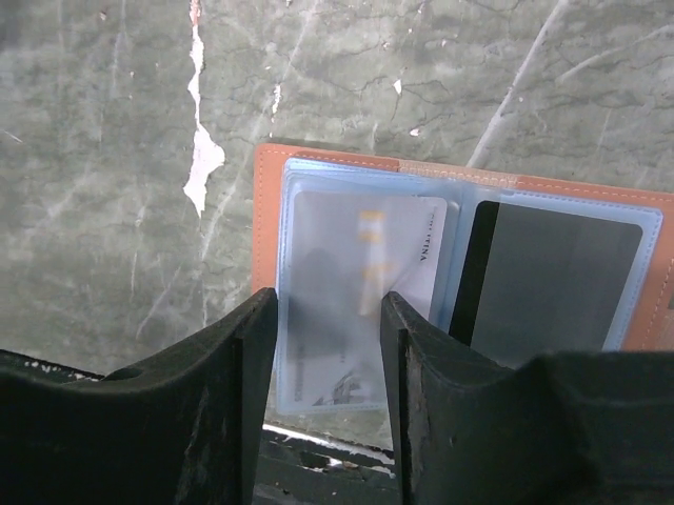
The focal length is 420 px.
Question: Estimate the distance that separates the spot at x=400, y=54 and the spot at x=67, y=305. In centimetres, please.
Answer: Around 21.3 centimetres

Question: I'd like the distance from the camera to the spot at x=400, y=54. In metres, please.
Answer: Around 0.149 metres

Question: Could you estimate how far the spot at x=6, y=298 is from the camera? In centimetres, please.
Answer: Around 23.5 centimetres

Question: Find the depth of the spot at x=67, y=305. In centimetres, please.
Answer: Around 22.4 centimetres

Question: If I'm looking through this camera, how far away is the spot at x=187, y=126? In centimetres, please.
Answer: Around 17.7 centimetres

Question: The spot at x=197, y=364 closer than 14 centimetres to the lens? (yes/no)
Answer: Yes

